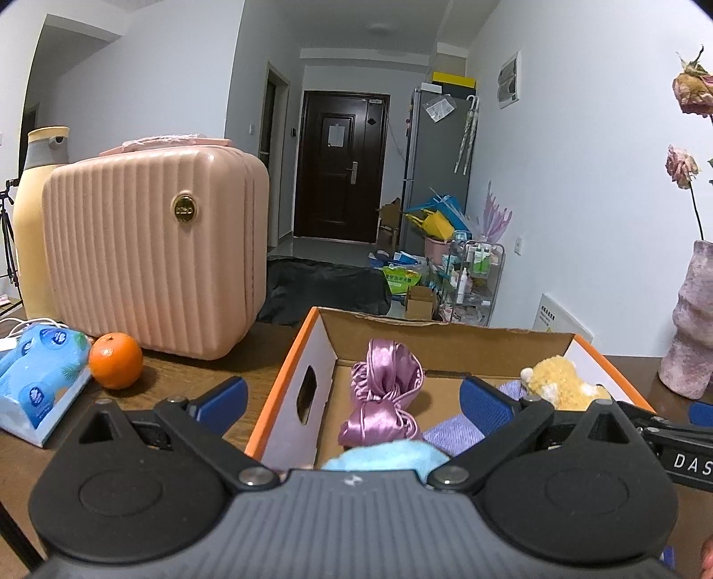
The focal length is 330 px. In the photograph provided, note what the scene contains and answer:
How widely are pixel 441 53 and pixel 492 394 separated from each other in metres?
3.87

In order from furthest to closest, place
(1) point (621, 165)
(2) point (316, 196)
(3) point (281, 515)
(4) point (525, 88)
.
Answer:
(2) point (316, 196) > (4) point (525, 88) > (1) point (621, 165) > (3) point (281, 515)

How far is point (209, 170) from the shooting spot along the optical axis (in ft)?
0.88

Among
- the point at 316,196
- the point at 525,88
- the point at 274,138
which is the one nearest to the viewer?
the point at 525,88

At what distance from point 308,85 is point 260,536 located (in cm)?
498.2

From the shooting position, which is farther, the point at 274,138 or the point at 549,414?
the point at 274,138

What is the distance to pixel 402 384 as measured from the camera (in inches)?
11.94

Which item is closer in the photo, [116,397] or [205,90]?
[116,397]

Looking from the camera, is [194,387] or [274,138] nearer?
[194,387]

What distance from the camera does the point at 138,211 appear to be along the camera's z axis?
0.925ft

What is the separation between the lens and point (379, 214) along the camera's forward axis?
4.58 metres

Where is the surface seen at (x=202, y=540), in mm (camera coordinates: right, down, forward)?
(-24, 39, 39)

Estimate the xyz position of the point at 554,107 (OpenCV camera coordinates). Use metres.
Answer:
(0.935, -0.889, 1.163)

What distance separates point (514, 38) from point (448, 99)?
3.204 ft

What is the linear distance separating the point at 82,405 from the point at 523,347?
0.50 meters

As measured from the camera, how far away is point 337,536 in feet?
0.14

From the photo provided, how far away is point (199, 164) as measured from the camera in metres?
0.27

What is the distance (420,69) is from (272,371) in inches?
184.19

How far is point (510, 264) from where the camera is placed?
1.72 metres

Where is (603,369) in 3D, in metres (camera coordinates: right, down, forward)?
(0.276, 0.080, 0.288)

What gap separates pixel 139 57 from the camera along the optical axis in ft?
6.32

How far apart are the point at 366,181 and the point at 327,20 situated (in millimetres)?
2308

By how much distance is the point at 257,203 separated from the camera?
0.36m
